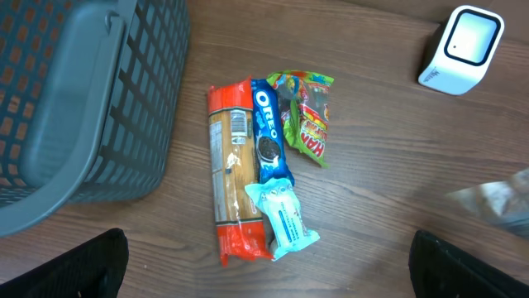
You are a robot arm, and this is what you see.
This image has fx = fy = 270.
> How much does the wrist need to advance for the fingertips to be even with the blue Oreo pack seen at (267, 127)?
0.347 m in the pointing direction.
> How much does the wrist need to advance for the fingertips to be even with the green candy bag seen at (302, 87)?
0.357 m in the pointing direction.
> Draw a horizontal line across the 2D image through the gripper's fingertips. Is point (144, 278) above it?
Nope.
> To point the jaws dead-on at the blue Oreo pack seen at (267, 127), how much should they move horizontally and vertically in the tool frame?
Shift 0.003 m right and 0.091 m down.
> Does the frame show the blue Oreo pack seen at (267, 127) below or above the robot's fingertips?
In the frame, the blue Oreo pack seen at (267, 127) is above the robot's fingertips.
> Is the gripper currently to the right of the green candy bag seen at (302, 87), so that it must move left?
nope
